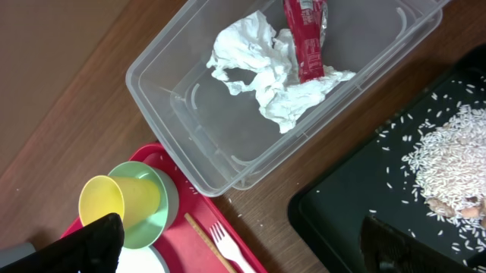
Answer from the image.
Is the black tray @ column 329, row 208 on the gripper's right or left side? Hmm, right.
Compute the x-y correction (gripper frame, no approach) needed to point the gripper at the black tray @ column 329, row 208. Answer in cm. It's 10.6cm right and 13.1cm down.
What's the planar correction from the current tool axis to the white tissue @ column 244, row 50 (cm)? Move the gripper 0.2cm right and 4.3cm up.
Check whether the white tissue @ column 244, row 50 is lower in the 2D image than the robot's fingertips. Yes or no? No.
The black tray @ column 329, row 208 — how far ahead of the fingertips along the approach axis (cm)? 16.2cm ahead.
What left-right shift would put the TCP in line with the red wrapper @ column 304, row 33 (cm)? Something like 7.4cm right.
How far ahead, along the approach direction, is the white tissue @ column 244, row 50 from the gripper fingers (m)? Roughly 0.230m.
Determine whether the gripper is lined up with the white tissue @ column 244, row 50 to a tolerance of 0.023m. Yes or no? No
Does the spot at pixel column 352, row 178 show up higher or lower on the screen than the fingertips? The spot at pixel column 352, row 178 is higher in the image.
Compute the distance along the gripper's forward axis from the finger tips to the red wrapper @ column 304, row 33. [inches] Around 9.6in forward.
